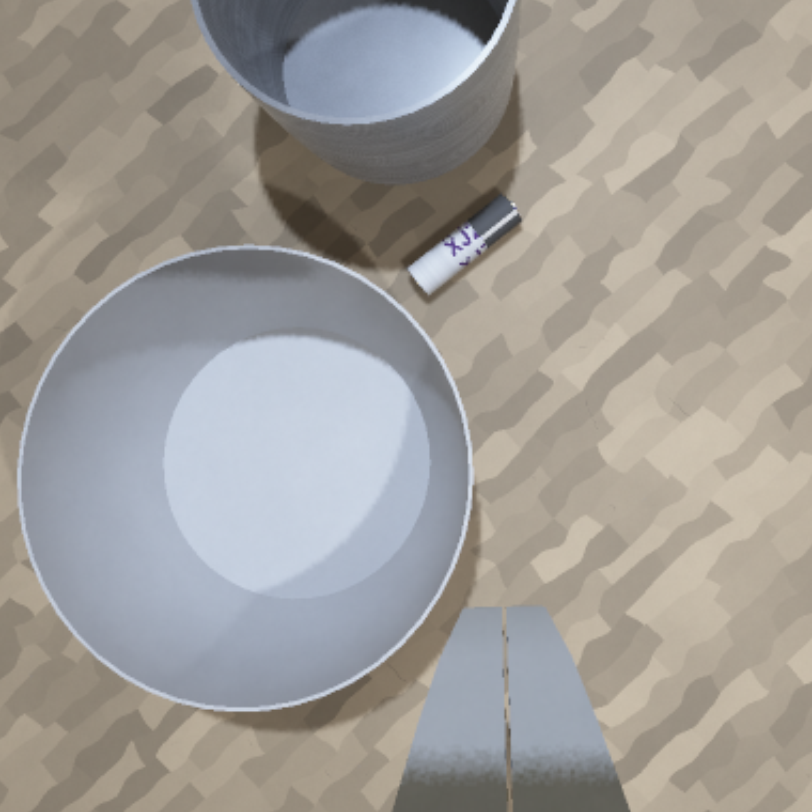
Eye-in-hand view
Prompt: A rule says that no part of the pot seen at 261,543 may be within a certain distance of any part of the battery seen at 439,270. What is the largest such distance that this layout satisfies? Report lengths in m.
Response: around 0.025 m

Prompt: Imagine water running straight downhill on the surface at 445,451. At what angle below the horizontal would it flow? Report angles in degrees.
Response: around 68°

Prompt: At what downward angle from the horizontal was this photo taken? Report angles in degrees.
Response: around 82°

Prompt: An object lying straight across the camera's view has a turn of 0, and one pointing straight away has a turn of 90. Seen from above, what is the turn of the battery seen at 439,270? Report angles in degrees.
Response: around 38°

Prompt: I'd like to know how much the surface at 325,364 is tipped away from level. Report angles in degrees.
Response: around 0°

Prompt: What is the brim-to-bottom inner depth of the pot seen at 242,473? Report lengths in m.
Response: around 0.071 m

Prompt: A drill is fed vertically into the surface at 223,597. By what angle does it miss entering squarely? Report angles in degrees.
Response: around 65°

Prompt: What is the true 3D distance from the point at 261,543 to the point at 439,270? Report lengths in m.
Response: around 0.133 m

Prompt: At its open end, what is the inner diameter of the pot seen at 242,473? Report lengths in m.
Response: around 0.152 m

